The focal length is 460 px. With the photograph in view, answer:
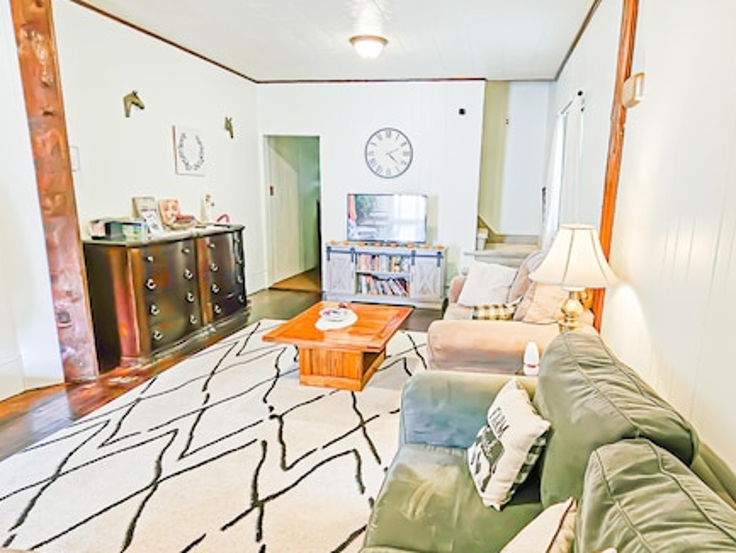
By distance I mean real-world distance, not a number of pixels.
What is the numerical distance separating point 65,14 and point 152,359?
2445 mm

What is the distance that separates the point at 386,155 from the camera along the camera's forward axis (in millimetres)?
5522

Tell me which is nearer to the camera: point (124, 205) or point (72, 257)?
point (72, 257)

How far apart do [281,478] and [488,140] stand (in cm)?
472

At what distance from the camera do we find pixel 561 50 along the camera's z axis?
13.1 feet

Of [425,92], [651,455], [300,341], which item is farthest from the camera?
[425,92]

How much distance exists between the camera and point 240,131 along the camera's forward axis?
552 cm

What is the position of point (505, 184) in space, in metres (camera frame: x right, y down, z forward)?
(1.73, -1.14, 5.60)

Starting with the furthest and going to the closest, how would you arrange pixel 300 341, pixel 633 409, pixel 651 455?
1. pixel 300 341
2. pixel 633 409
3. pixel 651 455

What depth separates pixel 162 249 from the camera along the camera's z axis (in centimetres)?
368

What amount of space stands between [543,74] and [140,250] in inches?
167

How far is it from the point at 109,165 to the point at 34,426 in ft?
6.59

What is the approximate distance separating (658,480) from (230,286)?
4.25 m

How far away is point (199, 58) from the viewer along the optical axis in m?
4.76

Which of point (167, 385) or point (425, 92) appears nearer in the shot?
point (167, 385)

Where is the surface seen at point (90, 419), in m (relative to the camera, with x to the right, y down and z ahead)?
(-1.53, 0.81, 2.77)

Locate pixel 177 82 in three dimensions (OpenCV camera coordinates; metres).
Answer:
(-1.71, -1.77, 4.51)

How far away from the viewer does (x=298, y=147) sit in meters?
6.71

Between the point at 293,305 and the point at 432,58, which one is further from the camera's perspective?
the point at 293,305

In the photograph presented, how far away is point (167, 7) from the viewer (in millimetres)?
3531

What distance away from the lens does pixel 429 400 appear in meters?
1.67

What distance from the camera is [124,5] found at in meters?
3.56

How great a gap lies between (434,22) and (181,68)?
96.1 inches
